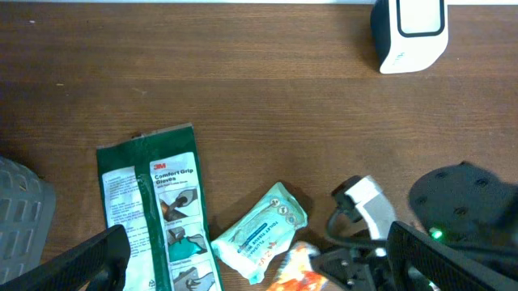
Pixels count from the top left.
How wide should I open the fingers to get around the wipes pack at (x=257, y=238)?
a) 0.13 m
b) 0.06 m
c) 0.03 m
b) 0.06 m
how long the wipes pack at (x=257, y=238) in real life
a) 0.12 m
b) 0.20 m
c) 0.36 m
a) 0.12 m
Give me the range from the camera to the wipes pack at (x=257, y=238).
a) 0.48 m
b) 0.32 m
b) 0.32 m
